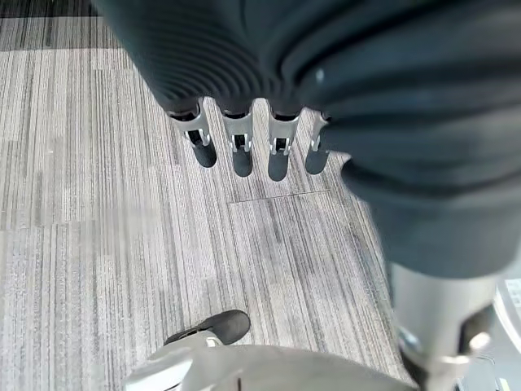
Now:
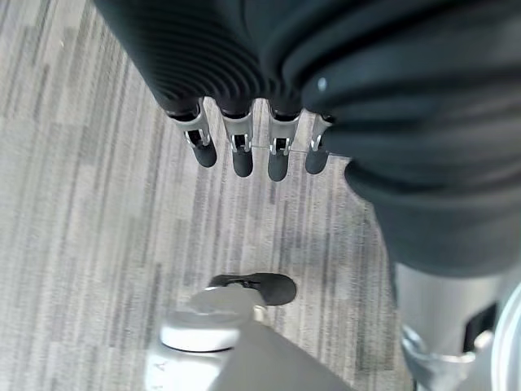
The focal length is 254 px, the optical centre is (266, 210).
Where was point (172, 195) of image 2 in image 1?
[192, 260]
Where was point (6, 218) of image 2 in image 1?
[24, 333]
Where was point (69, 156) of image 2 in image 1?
[82, 252]
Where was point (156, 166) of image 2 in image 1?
[171, 238]
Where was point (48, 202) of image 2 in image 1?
[68, 302]
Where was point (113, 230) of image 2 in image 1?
[143, 310]
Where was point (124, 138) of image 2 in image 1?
[134, 221]
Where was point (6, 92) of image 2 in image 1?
[1, 207]
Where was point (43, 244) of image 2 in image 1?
[71, 348]
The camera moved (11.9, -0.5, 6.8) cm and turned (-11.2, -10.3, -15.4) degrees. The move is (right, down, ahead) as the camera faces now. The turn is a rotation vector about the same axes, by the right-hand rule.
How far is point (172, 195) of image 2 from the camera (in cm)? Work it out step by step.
Match in image 1: (192, 260)
Lens distortion: small
Without the rotation = (192, 260) rotated by (11.2, 10.3, 15.4) degrees = (236, 195)
Parallax in x = 236 − 172 = 64 px
Pixels from centre = 236 − 266 = -30 px
Depth = (focal length × move right − pixels from centre × move ahead) ÷ parallax = (254 × 11.9 − (-30) × 6.8) ÷ 64 = (3022.6 − (-204)) ÷ 64 = 3226.6 ÷ 64 = 50.4 cm
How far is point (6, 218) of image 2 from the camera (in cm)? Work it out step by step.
Match in image 1: (24, 333)
Lens distortion: small
Without the rotation = (24, 333) rotated by (11.2, 10.3, 15.4) degrees = (94, 215)
Parallax in x = 94 − 6 = 88 px
Pixels from centre = 94 − 266 = -172 px
Depth = (focal length × move right − pixels from centre × move ahead) ÷ parallax = (254 × 11.9 − (-172) × 6.8) ÷ 88 = (3022.6 − (-1169.6)) ÷ 88 = 4192.2 ÷ 88 = 47.6 cm
